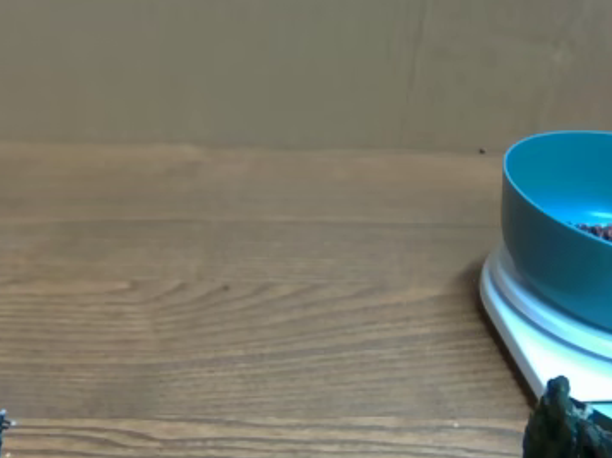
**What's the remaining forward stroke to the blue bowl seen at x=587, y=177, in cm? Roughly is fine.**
30 cm

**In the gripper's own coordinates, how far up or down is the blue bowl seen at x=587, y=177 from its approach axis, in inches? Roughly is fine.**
down 3 in

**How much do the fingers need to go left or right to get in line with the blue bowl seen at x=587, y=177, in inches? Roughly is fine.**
right 9 in

